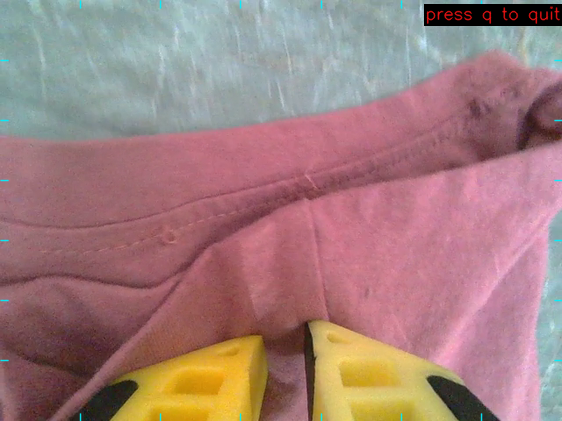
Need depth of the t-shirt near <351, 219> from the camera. 9.9 cm
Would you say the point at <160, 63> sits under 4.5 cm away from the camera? No
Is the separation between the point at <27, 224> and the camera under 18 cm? Yes
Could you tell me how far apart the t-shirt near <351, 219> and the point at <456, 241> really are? 3.9 cm
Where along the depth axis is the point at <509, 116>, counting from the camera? 11.4 cm
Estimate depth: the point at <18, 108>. 7.1 cm
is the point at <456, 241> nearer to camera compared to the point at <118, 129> No
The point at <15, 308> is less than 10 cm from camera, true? Yes
